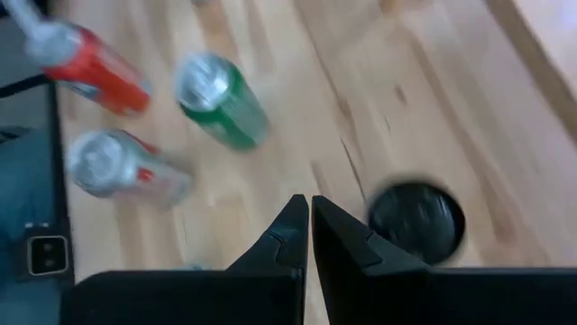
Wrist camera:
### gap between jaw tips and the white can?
21.2 cm

